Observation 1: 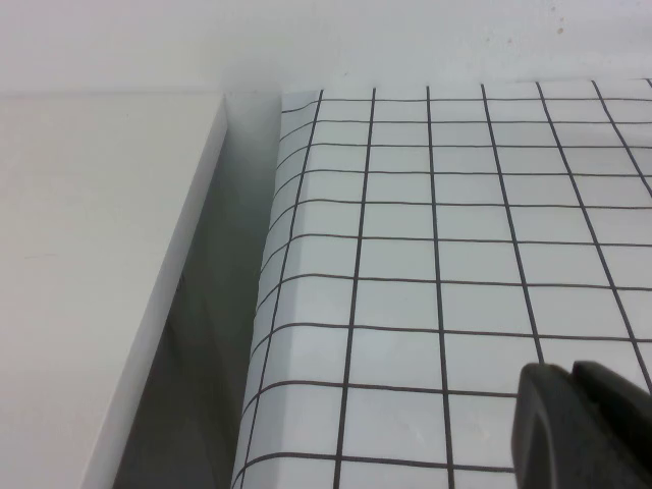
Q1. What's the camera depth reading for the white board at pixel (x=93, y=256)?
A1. 39.9cm

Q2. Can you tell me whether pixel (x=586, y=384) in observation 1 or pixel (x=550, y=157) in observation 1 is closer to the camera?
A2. Pixel (x=586, y=384) in observation 1

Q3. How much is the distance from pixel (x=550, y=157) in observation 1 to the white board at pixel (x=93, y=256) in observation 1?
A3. 33.4cm

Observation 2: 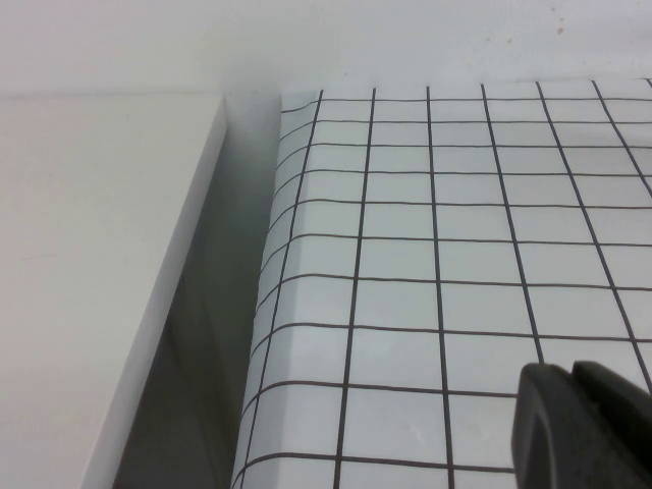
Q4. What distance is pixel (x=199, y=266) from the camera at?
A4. 71.6cm

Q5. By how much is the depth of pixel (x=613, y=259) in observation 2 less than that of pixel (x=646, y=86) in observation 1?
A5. 16.7cm

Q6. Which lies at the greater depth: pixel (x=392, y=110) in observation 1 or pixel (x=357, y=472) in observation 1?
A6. Pixel (x=392, y=110) in observation 1

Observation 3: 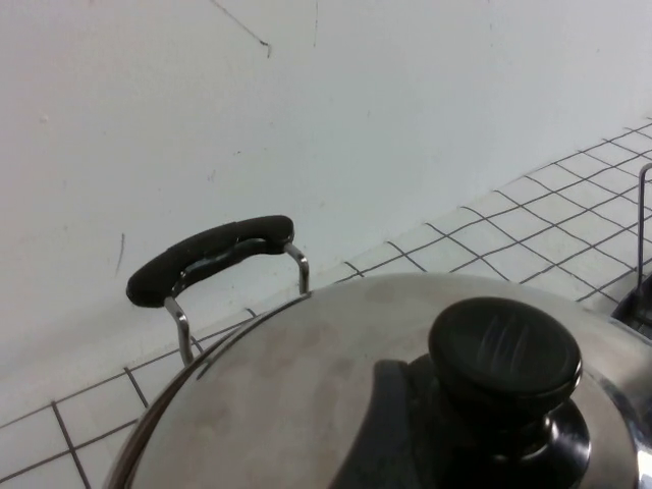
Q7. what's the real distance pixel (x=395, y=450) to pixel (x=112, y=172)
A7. 31.8cm

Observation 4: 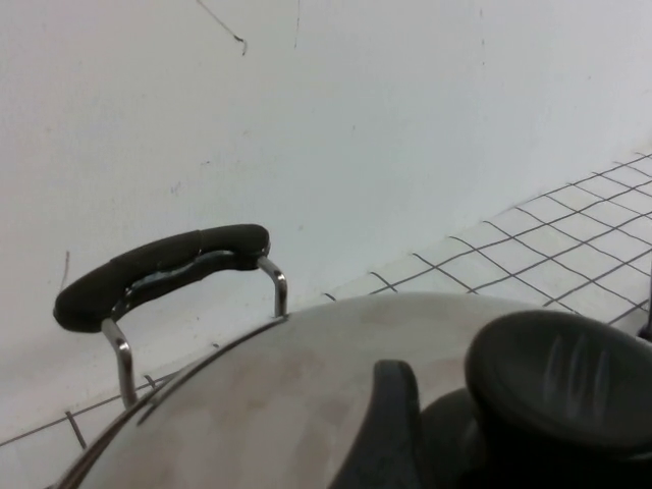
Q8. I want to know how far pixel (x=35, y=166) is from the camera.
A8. 30.0cm

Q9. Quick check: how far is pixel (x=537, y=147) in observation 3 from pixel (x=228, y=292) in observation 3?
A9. 35.0cm

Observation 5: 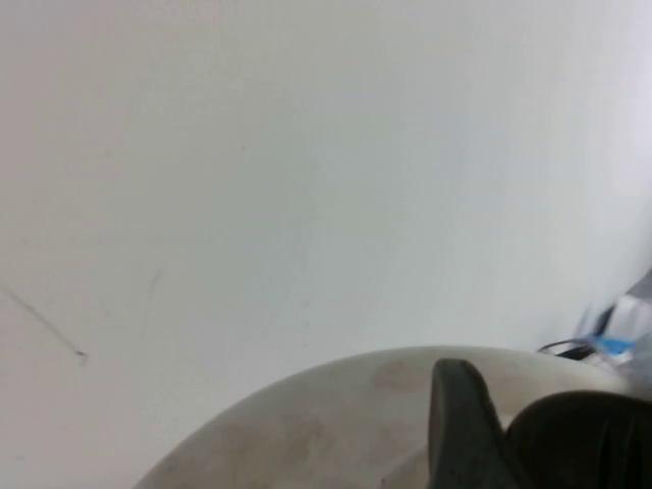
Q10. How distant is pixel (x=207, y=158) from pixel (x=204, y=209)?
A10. 3.4cm

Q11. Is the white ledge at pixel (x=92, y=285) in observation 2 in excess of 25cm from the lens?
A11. Yes

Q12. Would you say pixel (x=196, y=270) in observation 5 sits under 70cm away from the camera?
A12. Yes

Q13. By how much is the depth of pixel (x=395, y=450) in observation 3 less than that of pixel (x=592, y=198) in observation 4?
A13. 55.4cm

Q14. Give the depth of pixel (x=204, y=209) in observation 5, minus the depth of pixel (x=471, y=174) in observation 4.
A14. -12.8cm

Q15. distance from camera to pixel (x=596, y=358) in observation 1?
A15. 32.0cm

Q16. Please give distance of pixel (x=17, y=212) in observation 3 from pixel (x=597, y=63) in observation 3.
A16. 53.8cm

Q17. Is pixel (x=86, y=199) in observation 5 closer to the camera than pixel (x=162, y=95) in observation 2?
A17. Yes

